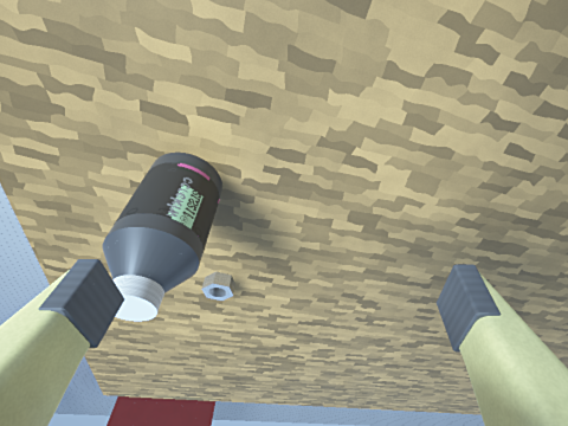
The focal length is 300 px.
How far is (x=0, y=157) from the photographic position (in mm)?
272

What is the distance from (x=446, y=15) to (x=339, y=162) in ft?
0.403

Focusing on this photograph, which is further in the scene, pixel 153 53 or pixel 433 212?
pixel 433 212

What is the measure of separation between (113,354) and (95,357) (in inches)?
1.43

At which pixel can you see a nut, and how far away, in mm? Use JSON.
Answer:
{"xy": [219, 282], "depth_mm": 358}

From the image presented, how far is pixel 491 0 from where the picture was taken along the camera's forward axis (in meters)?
0.169

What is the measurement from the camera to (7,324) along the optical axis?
3.26 inches

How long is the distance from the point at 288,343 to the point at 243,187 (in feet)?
1.068

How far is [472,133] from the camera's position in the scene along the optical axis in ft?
0.745

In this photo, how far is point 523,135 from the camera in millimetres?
225

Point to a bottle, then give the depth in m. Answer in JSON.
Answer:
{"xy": [162, 232], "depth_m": 0.197}

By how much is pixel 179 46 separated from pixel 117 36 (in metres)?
0.037

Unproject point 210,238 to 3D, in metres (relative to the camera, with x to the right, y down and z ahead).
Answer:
(-0.074, 0.027, 0.328)

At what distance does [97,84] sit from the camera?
22.4 cm

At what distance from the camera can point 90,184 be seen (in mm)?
285

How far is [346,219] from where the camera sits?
299 millimetres

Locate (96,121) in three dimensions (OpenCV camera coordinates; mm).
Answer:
(-137, -68, 243)
